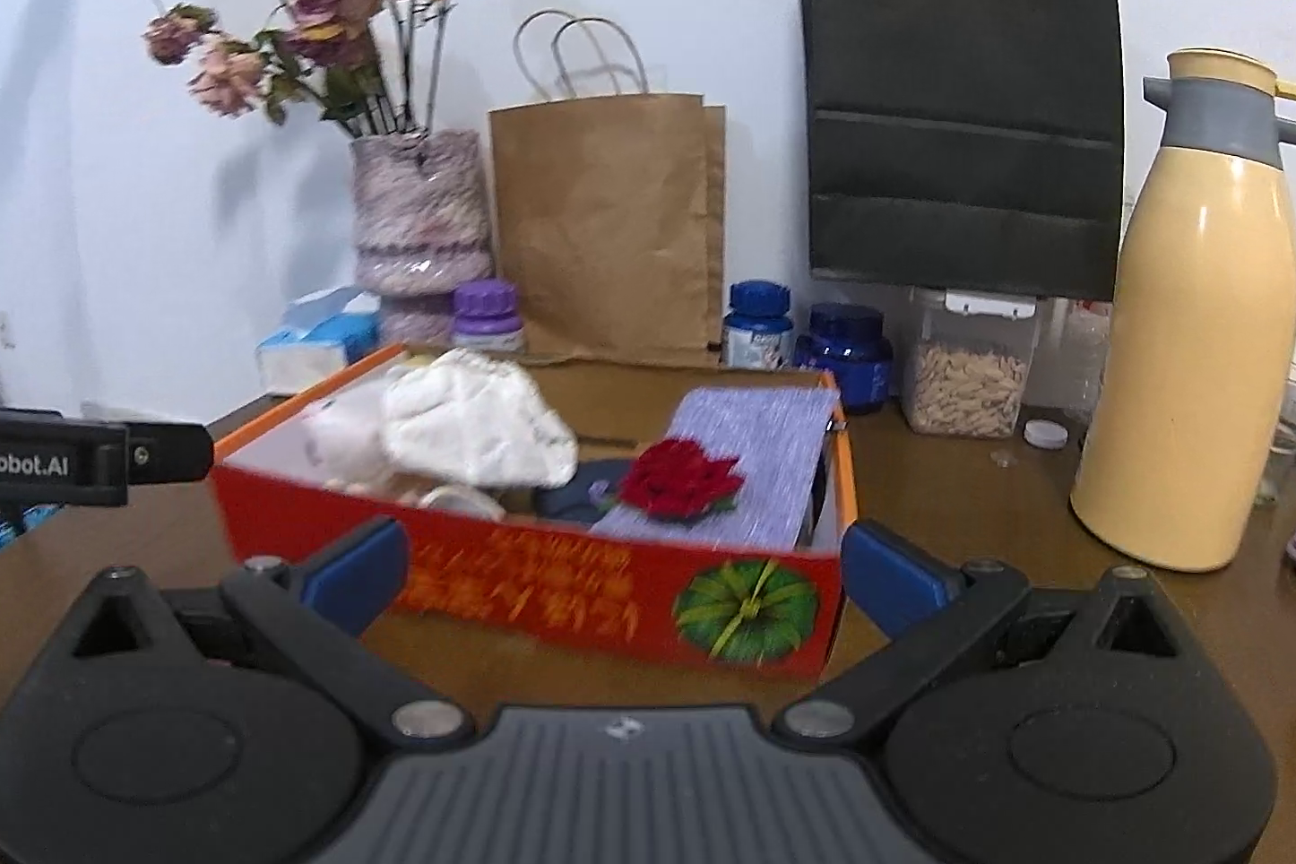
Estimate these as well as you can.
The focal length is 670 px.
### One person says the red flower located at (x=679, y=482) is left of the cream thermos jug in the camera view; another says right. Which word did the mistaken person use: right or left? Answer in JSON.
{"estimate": "right"}

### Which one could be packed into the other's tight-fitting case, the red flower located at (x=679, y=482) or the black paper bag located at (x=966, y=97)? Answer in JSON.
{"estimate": "the red flower"}

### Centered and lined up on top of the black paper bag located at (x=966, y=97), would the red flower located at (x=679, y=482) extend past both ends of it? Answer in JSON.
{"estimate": "no"}

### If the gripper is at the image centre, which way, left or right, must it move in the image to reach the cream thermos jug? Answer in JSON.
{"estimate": "right"}

